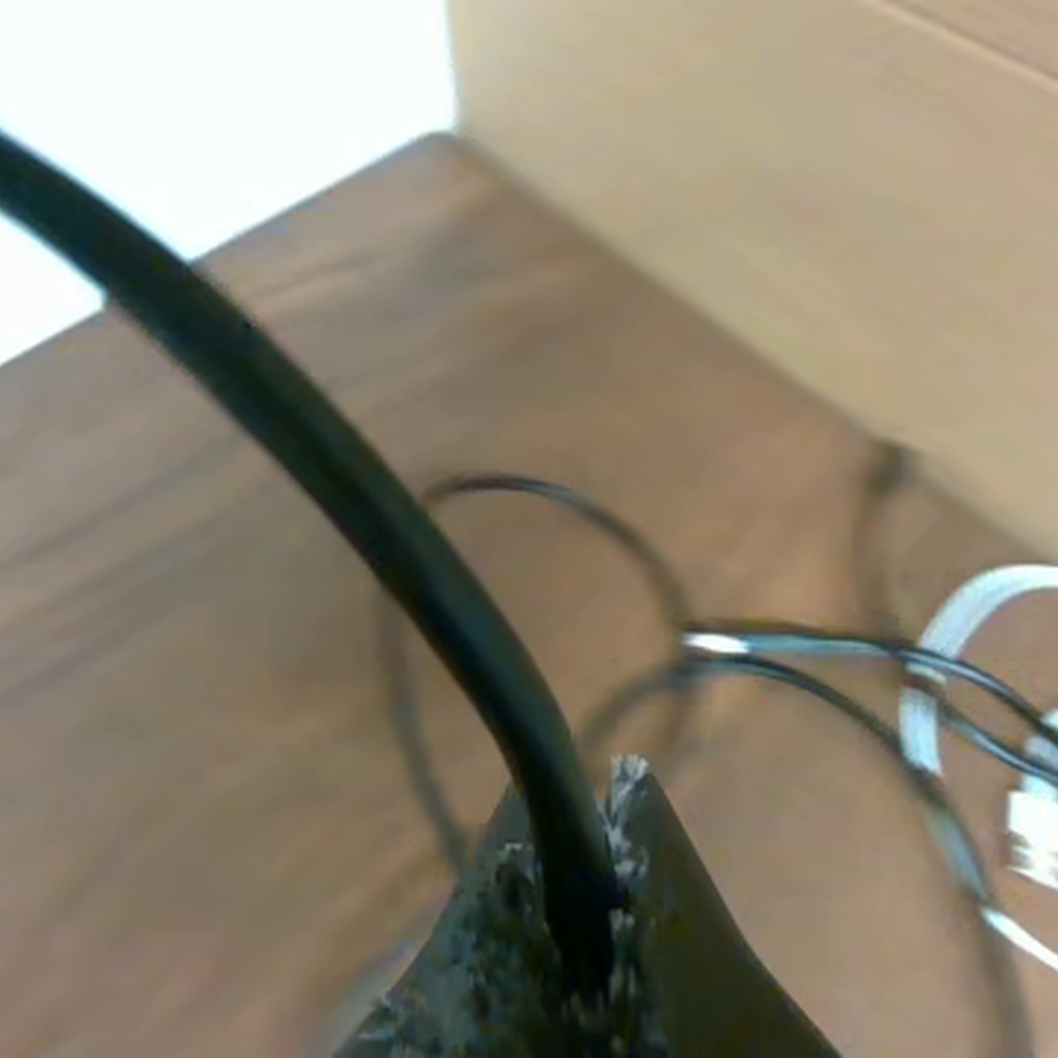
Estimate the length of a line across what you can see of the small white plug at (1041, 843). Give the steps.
Physical span ≈ 2.9 cm
Opposite edges: (1041, 794), (1041, 883)
Span in the image = 883 − 794 = 89 px
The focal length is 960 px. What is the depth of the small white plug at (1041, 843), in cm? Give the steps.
Depth = focal length × physical span / span in the image = 960 × 2.9 / 89 = 31.3 cm
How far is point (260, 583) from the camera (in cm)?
37.0
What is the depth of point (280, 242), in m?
0.472
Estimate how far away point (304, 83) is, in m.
0.429
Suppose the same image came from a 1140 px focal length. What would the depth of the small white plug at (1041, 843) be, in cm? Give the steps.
Depth = focal length × physical span / span in the image = 1140 × 2.9 / 89 = 37.1 cm
